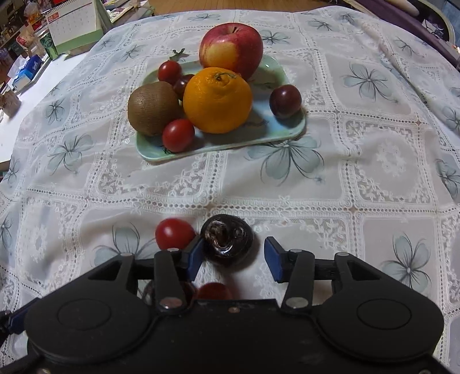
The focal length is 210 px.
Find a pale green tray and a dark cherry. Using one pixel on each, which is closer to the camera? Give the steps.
Pale green tray: at (290, 131), depth ≈ 22.5 cm
Dark cherry: at (226, 240), depth ≈ 14.7 cm
Compare the depths: 14.7 < 22.5
Closer: dark cherry
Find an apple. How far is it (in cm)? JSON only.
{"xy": [231, 48], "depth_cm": 18.9}
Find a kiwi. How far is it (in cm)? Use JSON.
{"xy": [152, 108], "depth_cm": 19.4}
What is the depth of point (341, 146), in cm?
20.8
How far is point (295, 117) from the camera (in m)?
0.228
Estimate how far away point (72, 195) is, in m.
0.188
